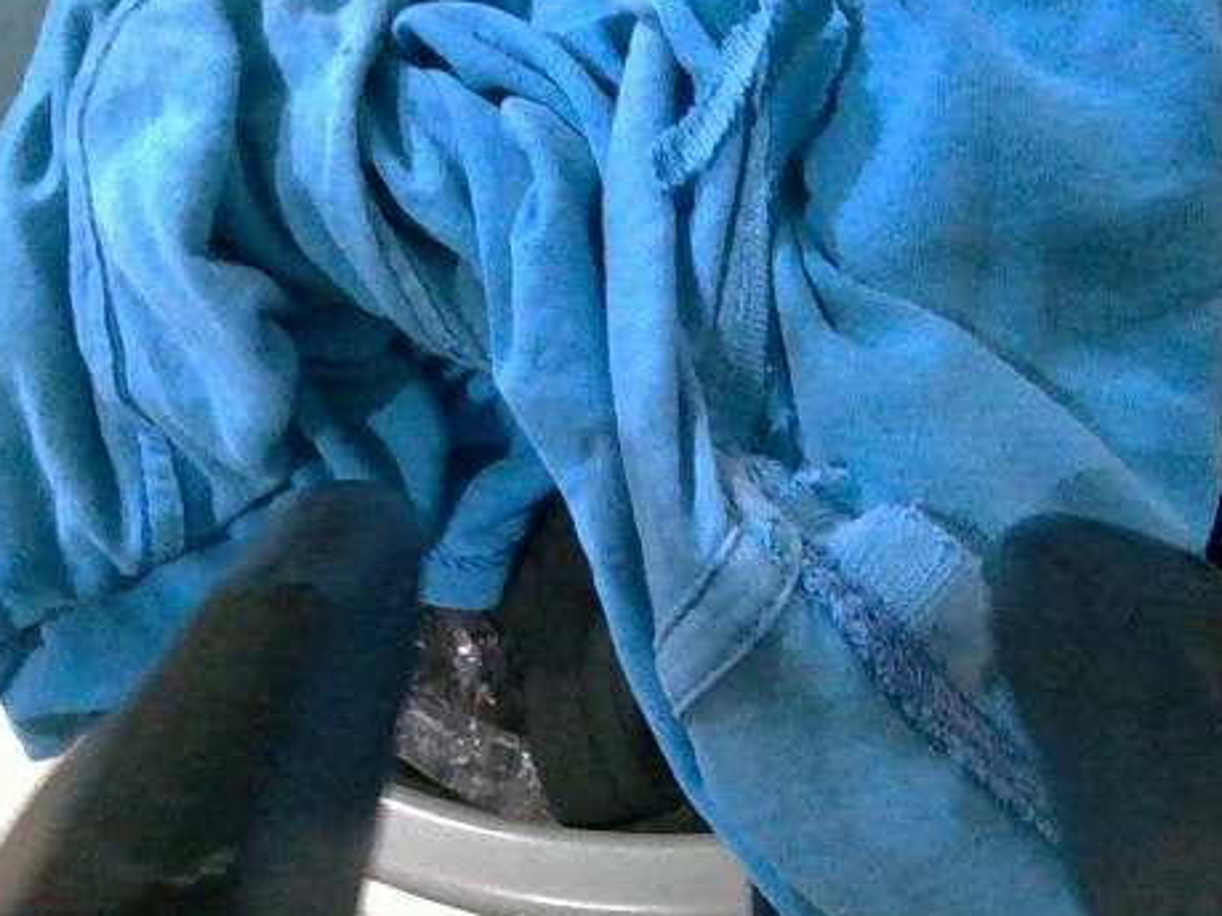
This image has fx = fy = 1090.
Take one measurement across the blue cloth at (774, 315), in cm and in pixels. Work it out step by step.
Physical size ≈ 19.6 cm
Edge pixels: (19, 95), (1220, 445)
Apparent size = √((1220 − 19)² + (445 − 95)²) = 1251 px
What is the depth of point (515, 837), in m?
0.171
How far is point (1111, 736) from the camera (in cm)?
8.1
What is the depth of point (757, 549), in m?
0.123
